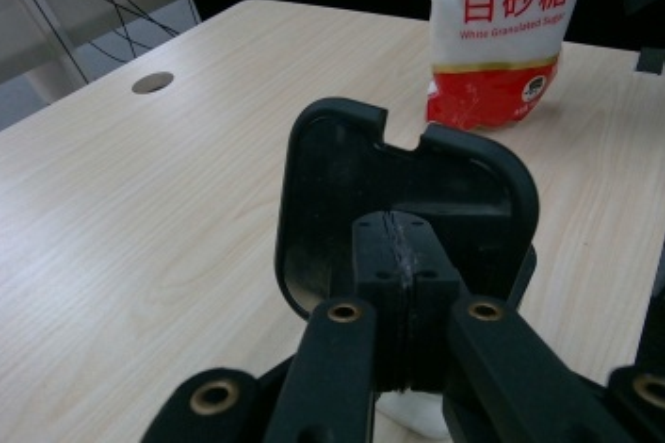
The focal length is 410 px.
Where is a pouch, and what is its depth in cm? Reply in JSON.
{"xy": [498, 55], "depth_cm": 28.6}
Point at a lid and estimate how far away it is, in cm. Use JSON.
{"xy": [409, 180], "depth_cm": 11.4}
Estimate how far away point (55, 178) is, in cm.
35.7
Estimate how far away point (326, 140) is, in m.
0.123
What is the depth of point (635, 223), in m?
0.265
